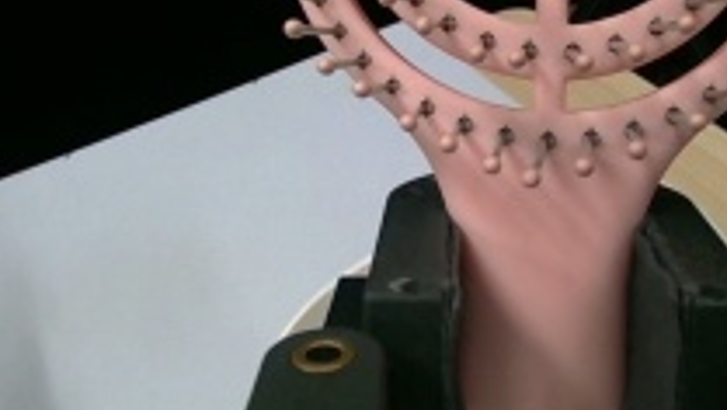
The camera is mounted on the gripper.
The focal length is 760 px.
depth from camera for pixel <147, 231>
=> About 44.2 cm from the camera.
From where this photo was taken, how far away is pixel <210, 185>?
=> Around 46.1 cm.
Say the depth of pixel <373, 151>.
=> About 45.9 cm.
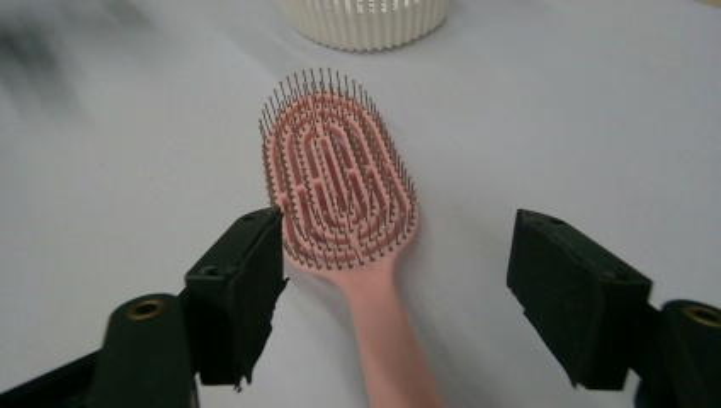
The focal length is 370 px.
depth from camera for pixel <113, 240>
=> About 20.5 cm from the camera.
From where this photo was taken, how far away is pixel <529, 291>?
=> Around 9.3 cm.
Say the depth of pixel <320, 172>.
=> About 20.0 cm.
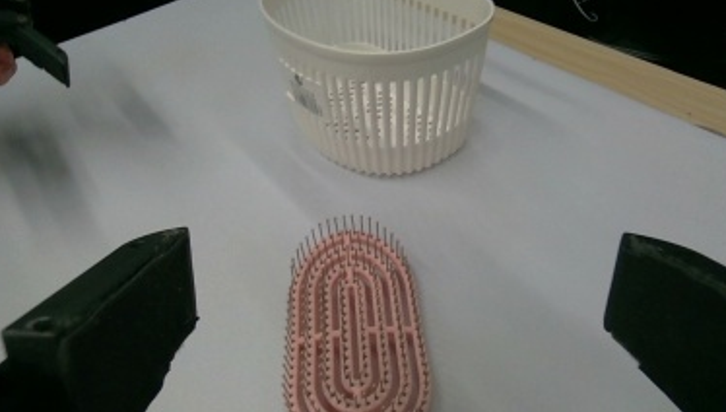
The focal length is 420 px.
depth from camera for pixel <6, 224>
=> About 30.8 cm from the camera.
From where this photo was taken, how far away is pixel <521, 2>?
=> Around 127.7 cm.
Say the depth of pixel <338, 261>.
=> About 24.7 cm.
